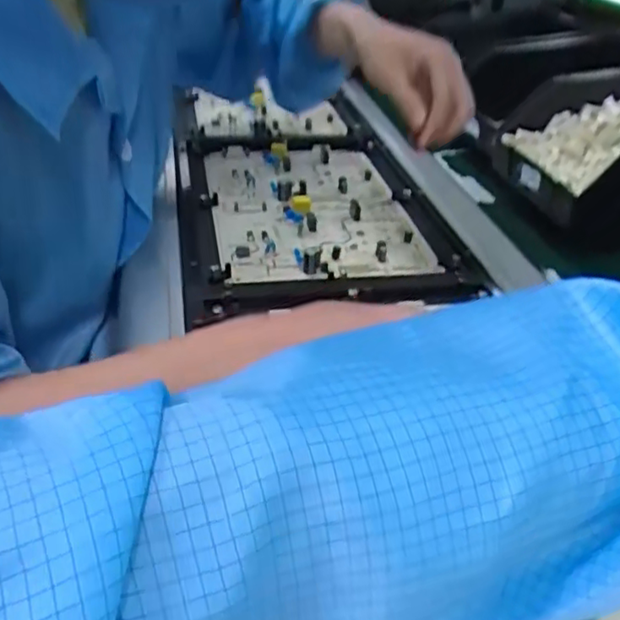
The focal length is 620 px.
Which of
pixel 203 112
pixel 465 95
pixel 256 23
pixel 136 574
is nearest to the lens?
pixel 136 574

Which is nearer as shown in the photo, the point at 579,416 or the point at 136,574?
the point at 136,574

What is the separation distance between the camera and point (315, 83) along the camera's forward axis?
2.336ft

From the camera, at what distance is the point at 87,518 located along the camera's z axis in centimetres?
14.3

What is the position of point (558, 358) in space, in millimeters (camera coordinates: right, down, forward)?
(85, 17, 211)

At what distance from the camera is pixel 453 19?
1004 millimetres

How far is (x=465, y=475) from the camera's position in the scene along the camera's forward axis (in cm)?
17.9

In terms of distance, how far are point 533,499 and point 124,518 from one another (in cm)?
11.6

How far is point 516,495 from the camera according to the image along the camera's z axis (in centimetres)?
18.1

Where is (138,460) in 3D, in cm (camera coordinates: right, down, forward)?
(-4.3, 3.8, 15.6)

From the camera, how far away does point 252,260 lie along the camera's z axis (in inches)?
21.65

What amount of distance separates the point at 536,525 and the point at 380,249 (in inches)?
15.41

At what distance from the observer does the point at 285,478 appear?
6.43 inches

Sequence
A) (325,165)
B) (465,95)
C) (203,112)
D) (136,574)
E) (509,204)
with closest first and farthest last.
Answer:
(136,574), (465,95), (509,204), (325,165), (203,112)

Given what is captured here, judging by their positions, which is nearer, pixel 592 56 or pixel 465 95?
pixel 465 95

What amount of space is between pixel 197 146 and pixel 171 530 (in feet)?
2.127

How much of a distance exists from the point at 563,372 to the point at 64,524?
157 mm

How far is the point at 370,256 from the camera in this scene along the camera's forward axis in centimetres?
56.6

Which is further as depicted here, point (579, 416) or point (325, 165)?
point (325, 165)

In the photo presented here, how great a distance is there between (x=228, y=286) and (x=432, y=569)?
363 millimetres

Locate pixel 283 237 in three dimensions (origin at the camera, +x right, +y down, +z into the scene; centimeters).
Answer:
(-2.5, -6.7, 57.9)

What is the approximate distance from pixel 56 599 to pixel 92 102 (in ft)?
1.150

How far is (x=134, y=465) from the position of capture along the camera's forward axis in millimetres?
155
